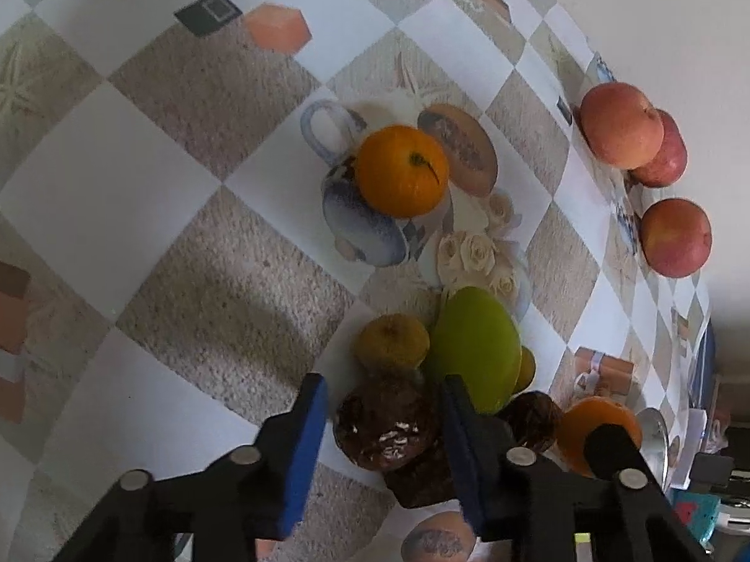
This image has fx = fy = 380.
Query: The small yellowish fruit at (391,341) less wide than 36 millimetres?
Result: yep
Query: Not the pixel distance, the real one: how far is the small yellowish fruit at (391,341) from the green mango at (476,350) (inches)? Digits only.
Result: 1.3
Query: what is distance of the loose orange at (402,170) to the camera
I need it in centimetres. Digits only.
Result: 13.3
